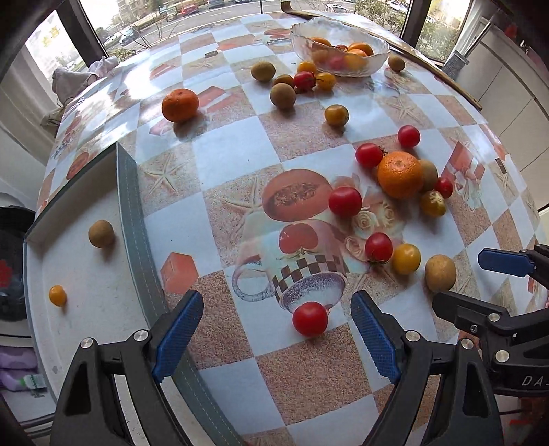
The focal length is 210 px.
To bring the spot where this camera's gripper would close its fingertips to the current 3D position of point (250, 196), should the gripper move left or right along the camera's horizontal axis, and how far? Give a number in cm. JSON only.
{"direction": "left", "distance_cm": 1.9}

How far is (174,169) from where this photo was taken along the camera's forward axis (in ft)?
0.542

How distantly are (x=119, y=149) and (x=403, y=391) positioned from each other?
0.770 ft

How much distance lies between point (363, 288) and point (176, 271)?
5.22 inches

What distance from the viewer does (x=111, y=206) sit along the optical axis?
0.510 ft

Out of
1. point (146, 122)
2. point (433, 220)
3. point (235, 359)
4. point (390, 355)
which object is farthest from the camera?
point (146, 122)

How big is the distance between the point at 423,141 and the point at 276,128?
15.5cm

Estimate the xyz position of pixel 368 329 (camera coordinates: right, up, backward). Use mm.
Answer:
(43, -44, -85)

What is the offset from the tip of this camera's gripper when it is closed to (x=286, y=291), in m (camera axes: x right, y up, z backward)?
(0.007, -0.003, -0.004)

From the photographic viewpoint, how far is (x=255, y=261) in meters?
0.140

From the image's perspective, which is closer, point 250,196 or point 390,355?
point 390,355

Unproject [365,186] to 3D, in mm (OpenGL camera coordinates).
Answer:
(70, 38, -154)

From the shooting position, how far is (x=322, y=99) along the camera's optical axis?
18.3 cm

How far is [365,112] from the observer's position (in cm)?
17.8

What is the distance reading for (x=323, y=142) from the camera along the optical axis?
0.166 m

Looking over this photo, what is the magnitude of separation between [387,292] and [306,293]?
0.059 meters

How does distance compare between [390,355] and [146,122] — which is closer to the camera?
[390,355]

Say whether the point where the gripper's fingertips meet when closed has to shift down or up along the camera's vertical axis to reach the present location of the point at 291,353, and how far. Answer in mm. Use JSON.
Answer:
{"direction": "down", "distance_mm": 43}

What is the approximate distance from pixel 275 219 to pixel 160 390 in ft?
0.407

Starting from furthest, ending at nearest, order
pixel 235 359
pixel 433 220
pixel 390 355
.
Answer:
pixel 433 220 > pixel 235 359 > pixel 390 355

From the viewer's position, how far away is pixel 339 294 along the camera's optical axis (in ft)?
0.434

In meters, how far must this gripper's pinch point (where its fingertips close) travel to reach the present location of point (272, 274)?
0.011

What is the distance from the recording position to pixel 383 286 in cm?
13.2

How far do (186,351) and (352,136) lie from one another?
0.714 ft

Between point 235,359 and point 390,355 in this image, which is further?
point 235,359

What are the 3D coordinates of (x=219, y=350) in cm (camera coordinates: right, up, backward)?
(-3.9, -7.8, -12.4)

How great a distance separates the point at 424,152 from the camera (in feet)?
0.533
